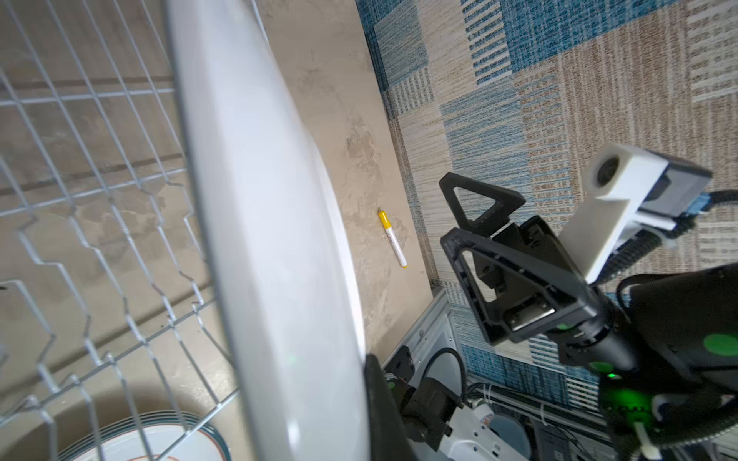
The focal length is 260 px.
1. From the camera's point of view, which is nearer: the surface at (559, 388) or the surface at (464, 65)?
the surface at (464, 65)
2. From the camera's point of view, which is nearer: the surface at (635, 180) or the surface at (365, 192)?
the surface at (635, 180)
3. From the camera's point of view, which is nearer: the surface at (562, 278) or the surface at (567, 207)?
the surface at (562, 278)
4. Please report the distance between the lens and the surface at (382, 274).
55.2 cm
